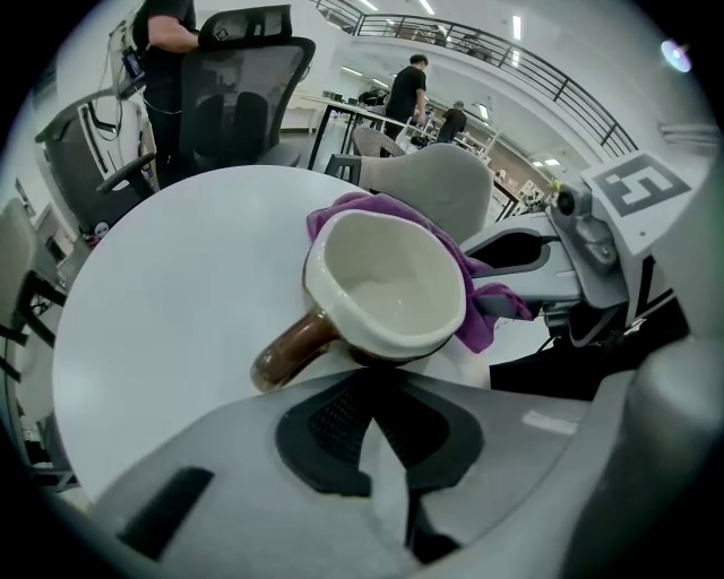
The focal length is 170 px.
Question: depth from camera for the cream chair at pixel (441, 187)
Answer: 0.538 m

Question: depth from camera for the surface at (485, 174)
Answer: 0.432 m

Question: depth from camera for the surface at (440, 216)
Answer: 0.576 m

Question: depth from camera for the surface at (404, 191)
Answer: 0.618 m

